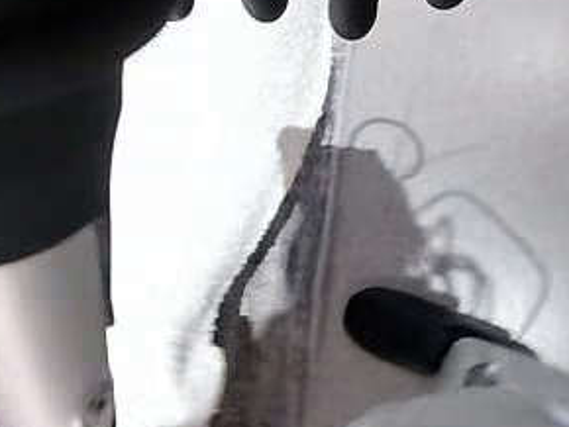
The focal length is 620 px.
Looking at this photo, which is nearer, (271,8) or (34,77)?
(34,77)

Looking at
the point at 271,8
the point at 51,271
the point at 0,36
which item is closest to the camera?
the point at 0,36

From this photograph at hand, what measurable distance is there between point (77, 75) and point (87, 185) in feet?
0.073

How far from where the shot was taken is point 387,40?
0.641 meters

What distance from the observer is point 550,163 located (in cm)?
61.8

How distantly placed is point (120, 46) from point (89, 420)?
7.3cm

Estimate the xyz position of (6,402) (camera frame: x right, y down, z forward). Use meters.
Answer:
(-0.042, 0.029, 0.096)

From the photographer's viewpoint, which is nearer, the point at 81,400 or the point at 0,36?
the point at 0,36

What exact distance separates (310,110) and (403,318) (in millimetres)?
210

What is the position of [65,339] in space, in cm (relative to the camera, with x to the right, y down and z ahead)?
(-3.3, 1.9, 9.4)

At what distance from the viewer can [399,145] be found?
2.083ft

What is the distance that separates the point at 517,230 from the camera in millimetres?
618

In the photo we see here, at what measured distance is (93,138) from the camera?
0.235 ft

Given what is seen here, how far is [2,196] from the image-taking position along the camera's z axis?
2.54 inches

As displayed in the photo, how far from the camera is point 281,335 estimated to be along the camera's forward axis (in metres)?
0.604

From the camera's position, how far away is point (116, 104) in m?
0.071

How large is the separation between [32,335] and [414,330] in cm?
52.1

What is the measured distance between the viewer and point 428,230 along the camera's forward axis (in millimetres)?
628

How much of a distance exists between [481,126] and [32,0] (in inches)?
24.29

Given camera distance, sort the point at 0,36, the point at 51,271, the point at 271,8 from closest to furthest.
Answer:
the point at 0,36
the point at 51,271
the point at 271,8

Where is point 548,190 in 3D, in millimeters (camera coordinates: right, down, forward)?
(260, -23, 616)

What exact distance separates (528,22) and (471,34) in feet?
0.188
